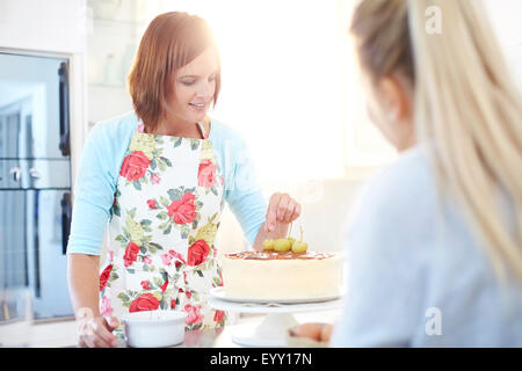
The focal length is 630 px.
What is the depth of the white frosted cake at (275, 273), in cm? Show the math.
Edge pixels: (222, 276), (342, 276)
True size ~ 22.5 cm
Apparent size = 342 - 222 = 120 px
Distance = focal length * true size / apparent size = 630 * 22.5 / 120 = 118.1 cm
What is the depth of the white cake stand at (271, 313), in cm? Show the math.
Edge pixels: (210, 296), (340, 307)
True size ~ 22.6 cm
Apparent size = sqrt((340 - 210)**2 + (307 - 296)**2) = 130 px
Distance = focal length * true size / apparent size = 630 * 22.6 / 130 = 109.5 cm
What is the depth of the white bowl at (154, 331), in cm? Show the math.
Edge pixels: (124, 330), (185, 327)
True size ~ 10.1 cm
Apparent size = sqrt((185 - 124)**2 + (330 - 327)**2) = 61 px
Distance = focal length * true size / apparent size = 630 * 10.1 / 61 = 104.3 cm
